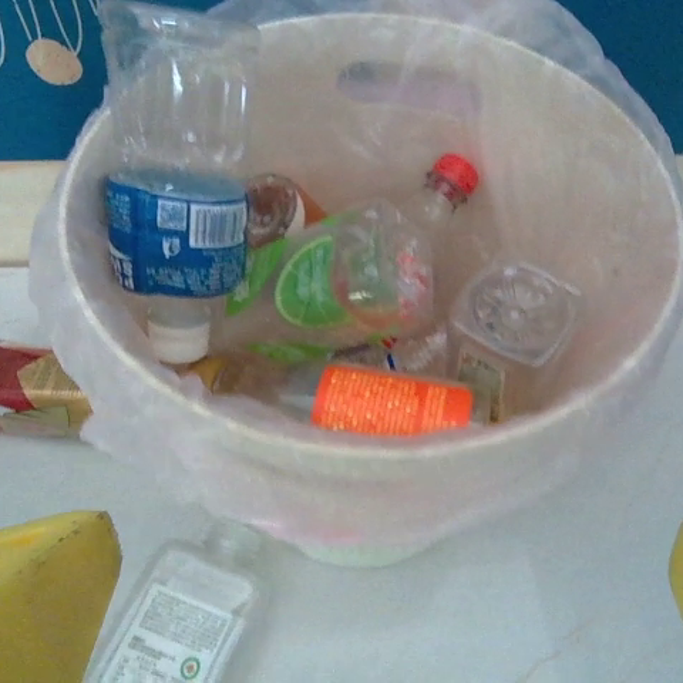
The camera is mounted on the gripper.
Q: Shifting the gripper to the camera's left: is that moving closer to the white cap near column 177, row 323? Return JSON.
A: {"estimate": "yes"}
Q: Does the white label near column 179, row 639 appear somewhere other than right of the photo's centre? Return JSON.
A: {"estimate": "yes"}
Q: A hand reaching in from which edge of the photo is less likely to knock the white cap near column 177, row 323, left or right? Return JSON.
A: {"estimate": "right"}
